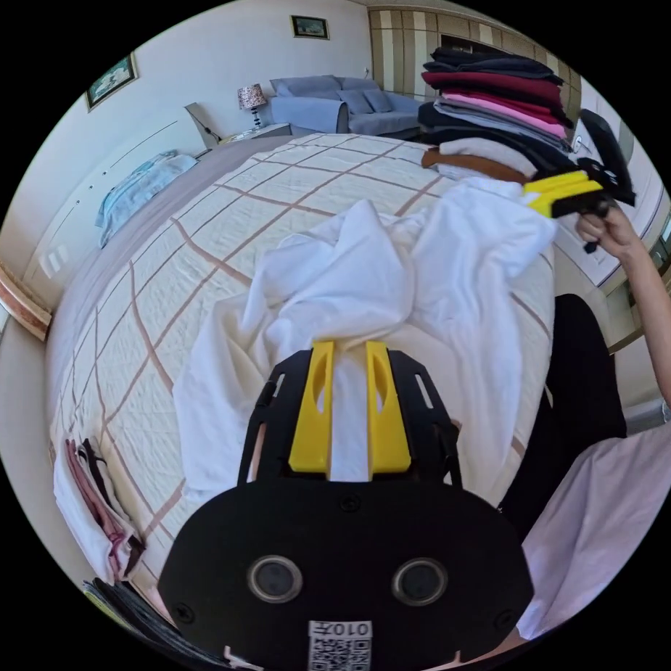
Tell me the distance from the camera to the point at x=194, y=236.
Answer: 14.7 inches.
Tell me the distance from the camera to the point at x=252, y=262.
Answer: 11.7 inches.
Tell me the distance from the camera to the point at x=376, y=167.
Answer: 16.7 inches.
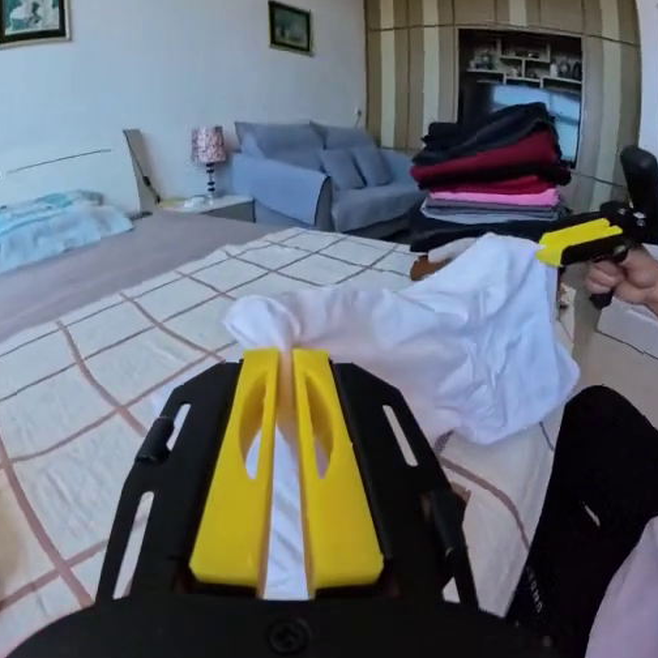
Tell me the distance from the camera to the point at x=208, y=257.
Answer: 44.0 inches.
Tell me the distance from the camera to the point at x=50, y=290.
Answer: 36.5 inches.
Tell me the distance from the camera to the point at x=469, y=187.
Answer: 29.7 inches.
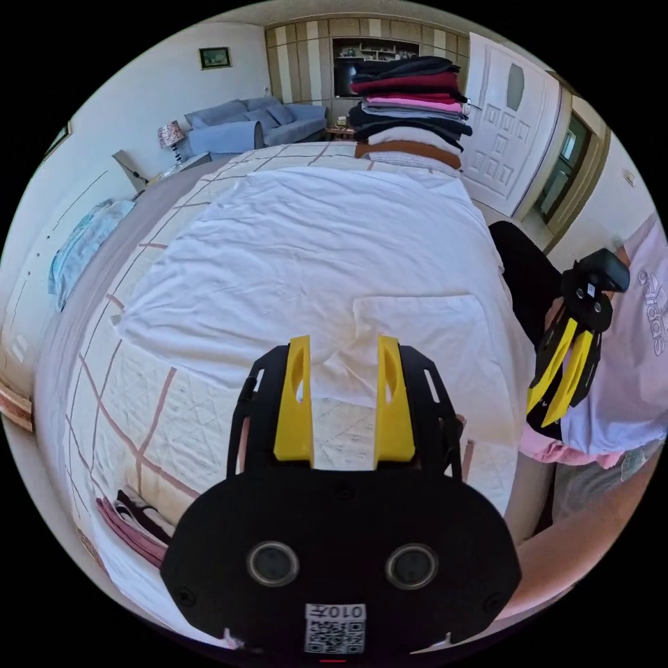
Tell me the distance from the camera to the point at x=264, y=280.
Answer: 10.6 inches.
Tell me the distance from the camera to the point at x=262, y=416.
Answer: 2.9 inches.
Tell me the distance from the camera to the point at x=353, y=252.
Answer: 11.3 inches.
